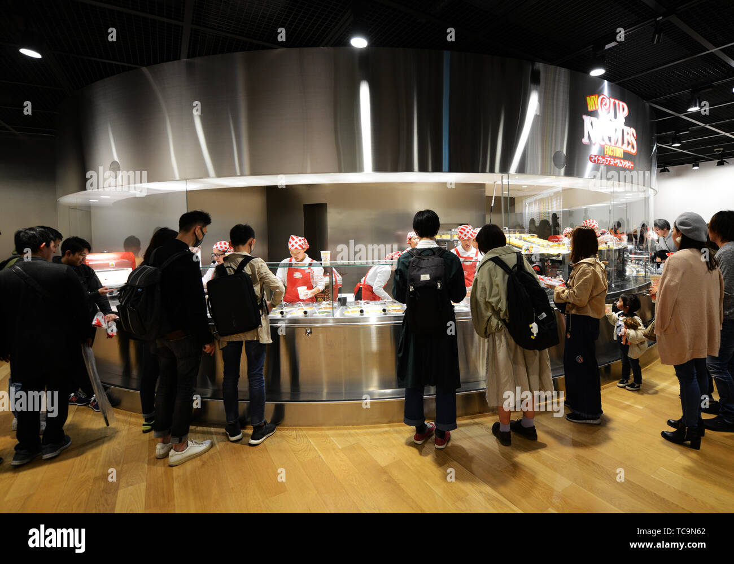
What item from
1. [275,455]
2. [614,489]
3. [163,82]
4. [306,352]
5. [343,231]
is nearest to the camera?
[614,489]

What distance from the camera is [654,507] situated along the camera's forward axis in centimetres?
204

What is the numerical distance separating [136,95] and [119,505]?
4.38m

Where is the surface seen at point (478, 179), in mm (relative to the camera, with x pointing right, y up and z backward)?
(1445, 1324, -4742)

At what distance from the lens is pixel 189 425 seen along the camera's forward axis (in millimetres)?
2816

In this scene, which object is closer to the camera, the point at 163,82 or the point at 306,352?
the point at 306,352

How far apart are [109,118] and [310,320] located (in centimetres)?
390

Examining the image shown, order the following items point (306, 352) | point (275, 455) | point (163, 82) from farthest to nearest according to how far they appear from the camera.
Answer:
point (163, 82) → point (306, 352) → point (275, 455)

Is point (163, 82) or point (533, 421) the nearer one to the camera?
point (533, 421)

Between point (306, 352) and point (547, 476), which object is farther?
point (306, 352)

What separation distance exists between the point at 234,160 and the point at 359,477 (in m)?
3.44

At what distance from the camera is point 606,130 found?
5098mm

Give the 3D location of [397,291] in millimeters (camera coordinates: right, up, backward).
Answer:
(227, -67, -2703)

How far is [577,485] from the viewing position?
2246 mm

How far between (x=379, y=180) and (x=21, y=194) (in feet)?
24.0

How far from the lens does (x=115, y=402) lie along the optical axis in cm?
360

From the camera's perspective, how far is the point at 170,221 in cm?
486

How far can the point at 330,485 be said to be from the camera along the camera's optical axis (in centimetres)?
230

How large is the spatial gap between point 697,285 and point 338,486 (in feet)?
9.01

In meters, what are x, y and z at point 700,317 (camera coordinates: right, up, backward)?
(2.30, -0.25, -2.52)

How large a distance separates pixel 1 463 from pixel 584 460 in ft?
13.5

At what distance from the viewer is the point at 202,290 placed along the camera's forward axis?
2.54 metres

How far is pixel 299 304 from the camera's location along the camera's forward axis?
11.0 ft
